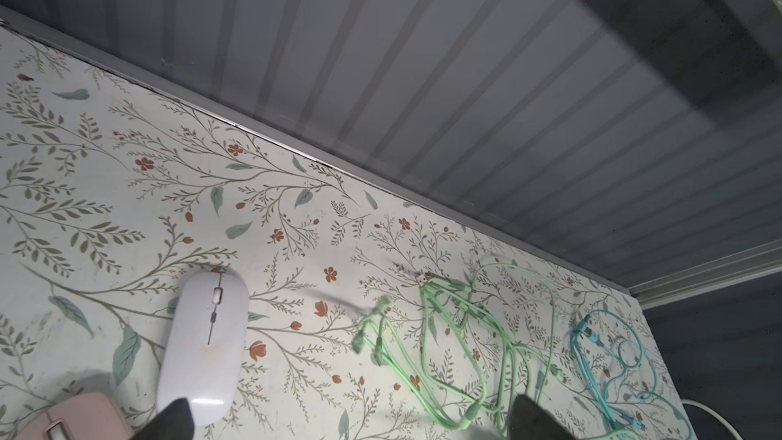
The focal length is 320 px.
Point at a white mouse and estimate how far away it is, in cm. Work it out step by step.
Position in the image: (203, 346)
Endpoints: (168, 340), (242, 356)
Size in the image = sqrt((242 - 168)^2 + (356 - 340)^2) = 76 px
Physical size: about 5.6 cm
Distance from the camera = focal length * physical size / size in the image = 320 * 5.6 / 76 = 23.6 cm
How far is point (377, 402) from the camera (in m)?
0.315
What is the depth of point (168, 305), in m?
0.268
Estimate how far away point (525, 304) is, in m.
0.495
